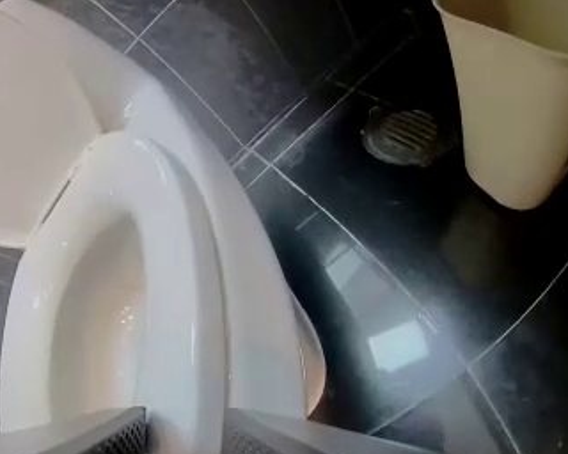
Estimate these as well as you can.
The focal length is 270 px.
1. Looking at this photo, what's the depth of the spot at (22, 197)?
10.8 inches
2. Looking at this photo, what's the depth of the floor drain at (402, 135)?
23.5 inches
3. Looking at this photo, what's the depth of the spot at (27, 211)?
11.3 inches
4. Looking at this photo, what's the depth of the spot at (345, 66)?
30.2 inches
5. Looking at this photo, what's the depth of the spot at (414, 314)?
17.2 inches
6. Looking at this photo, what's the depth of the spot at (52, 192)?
11.7 inches
